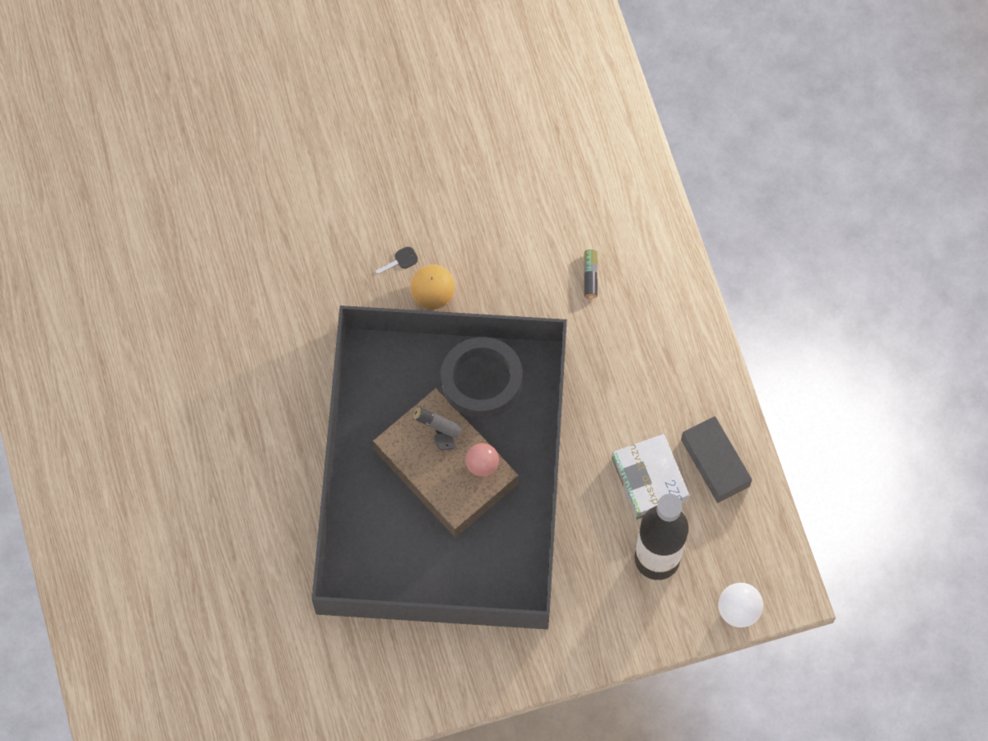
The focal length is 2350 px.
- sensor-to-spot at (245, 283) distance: 3.19 m
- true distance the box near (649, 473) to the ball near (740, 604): 0.21 m
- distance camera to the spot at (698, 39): 4.26 m
